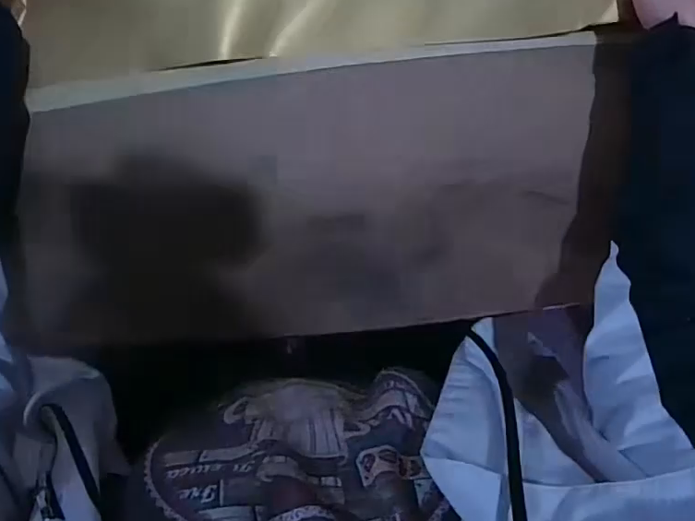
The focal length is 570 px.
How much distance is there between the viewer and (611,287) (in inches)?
12.98

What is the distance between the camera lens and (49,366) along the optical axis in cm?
36.5

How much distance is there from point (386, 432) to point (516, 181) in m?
0.204

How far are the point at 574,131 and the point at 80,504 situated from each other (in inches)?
14.89

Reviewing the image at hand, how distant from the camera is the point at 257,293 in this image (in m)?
0.374

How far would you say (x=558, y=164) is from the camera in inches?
14.99

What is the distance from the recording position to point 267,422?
0.284 m

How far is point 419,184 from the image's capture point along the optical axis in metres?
0.374

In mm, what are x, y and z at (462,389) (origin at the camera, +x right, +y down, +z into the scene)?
(61, 69, 293)

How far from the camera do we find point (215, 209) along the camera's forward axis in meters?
0.365

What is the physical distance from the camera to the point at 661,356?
0.278 m

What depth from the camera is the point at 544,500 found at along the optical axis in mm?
213

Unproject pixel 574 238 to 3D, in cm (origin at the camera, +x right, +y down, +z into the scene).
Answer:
(16.3, -1.2, 38.7)

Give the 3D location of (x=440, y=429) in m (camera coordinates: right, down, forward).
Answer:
(0.044, 0.081, 0.259)
